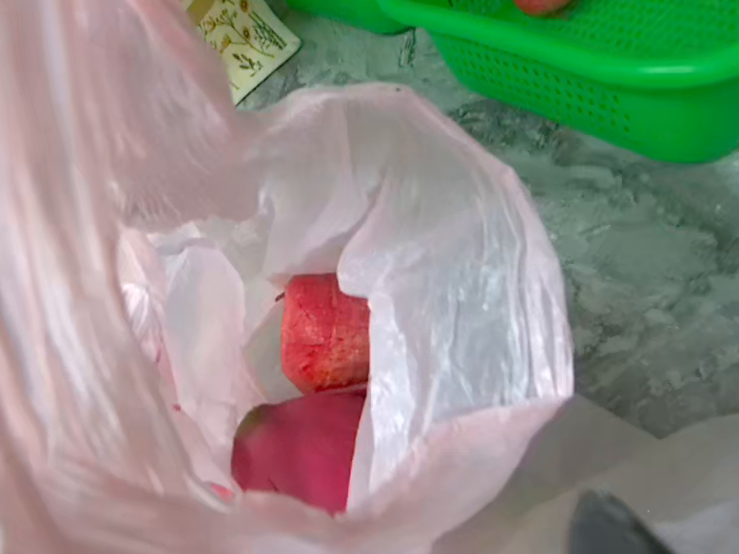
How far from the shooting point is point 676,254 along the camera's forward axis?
1.145 feet

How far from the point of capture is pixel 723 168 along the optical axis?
1.206 ft

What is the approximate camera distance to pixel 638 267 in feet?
1.16

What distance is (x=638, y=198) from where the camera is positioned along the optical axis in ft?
1.23

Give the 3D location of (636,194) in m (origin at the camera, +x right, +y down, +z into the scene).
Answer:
(0.146, -0.046, 0.377)

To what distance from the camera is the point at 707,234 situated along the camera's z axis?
350 mm

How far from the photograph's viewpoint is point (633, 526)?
0.303 ft

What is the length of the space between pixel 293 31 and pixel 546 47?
14.27 inches

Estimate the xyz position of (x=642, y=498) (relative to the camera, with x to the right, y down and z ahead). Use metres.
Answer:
(0.069, 0.052, 0.188)

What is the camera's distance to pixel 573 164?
402 mm

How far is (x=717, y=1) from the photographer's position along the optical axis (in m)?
0.43

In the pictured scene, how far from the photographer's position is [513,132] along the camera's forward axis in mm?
434

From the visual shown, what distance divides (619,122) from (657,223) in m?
0.06

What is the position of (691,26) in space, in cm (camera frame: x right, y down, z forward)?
(20.6, -15.5, 42.4)
